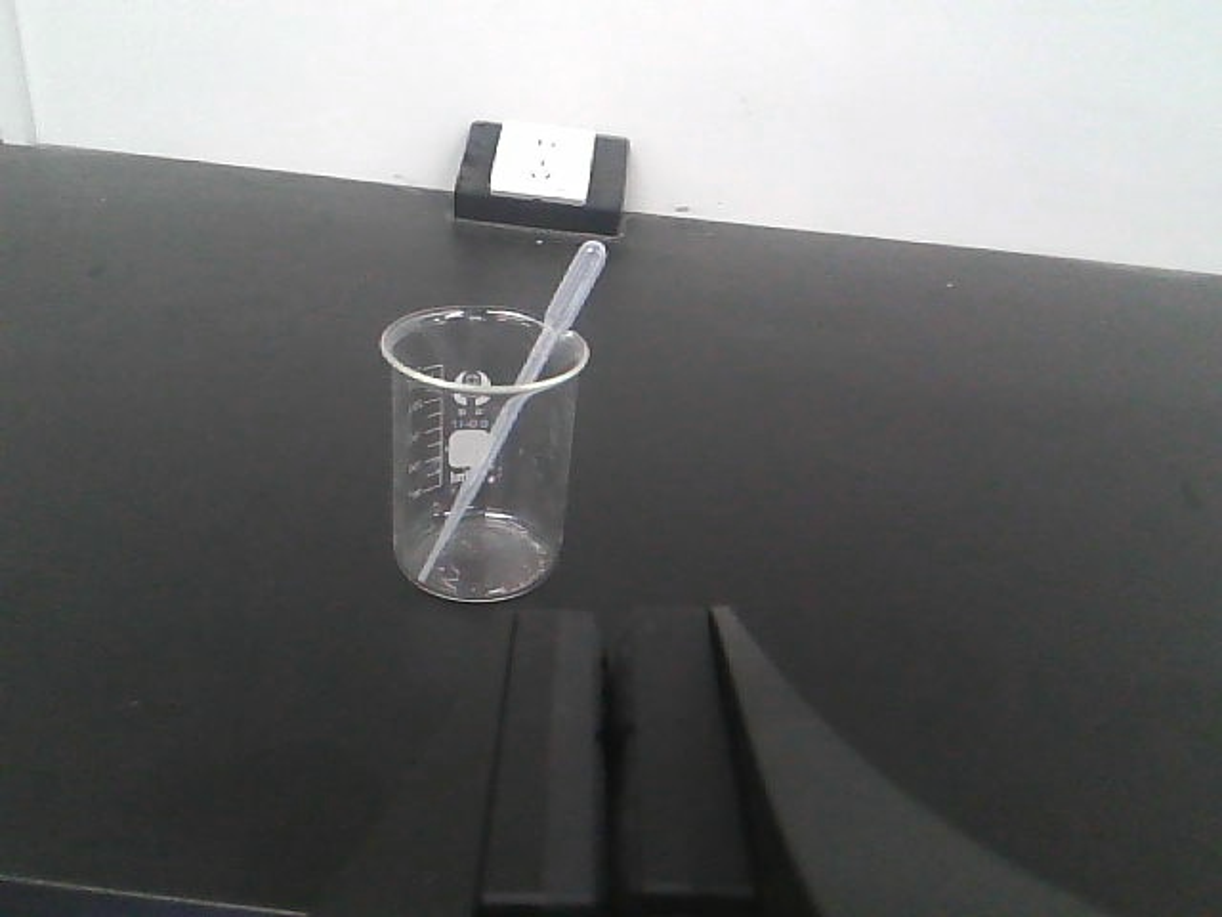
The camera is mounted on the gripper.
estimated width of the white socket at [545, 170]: 3.4 in
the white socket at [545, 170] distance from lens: 32.8 in
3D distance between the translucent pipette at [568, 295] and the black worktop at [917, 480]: 8.8 in
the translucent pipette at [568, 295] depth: 14.9 in
